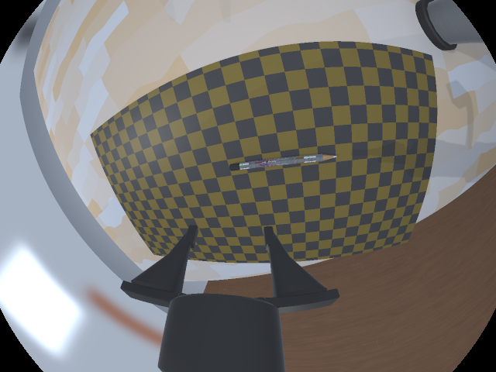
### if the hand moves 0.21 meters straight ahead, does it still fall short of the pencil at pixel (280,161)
no

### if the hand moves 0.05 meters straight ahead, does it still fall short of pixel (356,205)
yes

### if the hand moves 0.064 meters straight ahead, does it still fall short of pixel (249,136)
yes

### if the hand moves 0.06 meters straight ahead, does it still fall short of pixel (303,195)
yes

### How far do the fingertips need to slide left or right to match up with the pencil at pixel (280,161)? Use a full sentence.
Lining my fingers up with the pencil at pixel (280,161) takes a sideways move of 0.055 meters to the right.

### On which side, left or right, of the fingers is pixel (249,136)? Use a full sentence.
Relative to the end effector, pixel (249,136) falls on the right.

